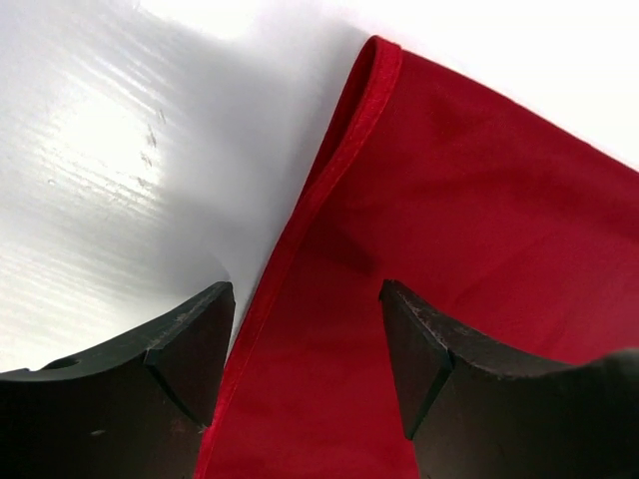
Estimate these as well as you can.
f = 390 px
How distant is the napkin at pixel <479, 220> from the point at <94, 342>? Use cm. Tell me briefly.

About 16.2 centimetres.

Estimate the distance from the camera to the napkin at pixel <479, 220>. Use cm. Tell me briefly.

The napkin at pixel <479, 220> sits about 16.1 centimetres away.

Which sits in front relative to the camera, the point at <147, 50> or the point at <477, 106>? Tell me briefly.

That would be the point at <147, 50>.

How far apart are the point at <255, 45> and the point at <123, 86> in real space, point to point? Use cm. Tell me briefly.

roughly 4.2 centimetres

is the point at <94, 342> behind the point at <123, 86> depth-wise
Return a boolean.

True

